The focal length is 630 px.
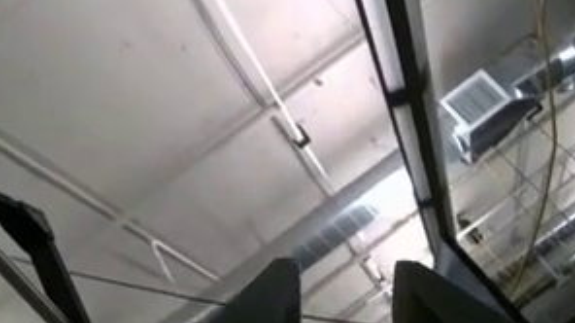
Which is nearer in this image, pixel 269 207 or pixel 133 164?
pixel 133 164

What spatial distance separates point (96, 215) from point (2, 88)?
3.191 ft

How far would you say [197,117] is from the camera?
10.454ft

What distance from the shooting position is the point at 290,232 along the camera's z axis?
4375 millimetres

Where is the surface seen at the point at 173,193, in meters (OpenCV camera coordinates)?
(-0.632, 0.180, 3.508)

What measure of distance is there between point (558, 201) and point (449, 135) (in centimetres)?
296.8

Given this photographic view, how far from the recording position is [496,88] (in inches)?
158.07

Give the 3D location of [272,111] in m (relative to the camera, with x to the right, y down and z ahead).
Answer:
(-0.079, -0.267, 3.440)

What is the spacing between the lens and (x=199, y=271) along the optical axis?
13.704 ft

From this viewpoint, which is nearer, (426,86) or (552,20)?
(426,86)

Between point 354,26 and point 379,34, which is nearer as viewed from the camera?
point 379,34

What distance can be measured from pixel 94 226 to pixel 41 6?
1.351 meters

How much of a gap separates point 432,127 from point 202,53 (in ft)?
3.568

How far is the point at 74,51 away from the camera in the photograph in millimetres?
2556

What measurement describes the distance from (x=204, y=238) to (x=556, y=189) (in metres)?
3.811

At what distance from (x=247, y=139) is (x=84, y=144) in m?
0.924

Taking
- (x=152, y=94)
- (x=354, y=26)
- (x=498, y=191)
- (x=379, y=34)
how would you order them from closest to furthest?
(x=379, y=34), (x=152, y=94), (x=354, y=26), (x=498, y=191)

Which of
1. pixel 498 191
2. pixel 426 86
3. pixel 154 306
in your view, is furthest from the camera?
pixel 498 191

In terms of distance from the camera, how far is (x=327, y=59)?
11.026 feet

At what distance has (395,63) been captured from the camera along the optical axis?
7.448ft

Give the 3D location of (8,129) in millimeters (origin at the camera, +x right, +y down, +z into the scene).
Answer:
(-1175, -134, 2654)

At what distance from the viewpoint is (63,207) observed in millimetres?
3126

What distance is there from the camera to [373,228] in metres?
4.817
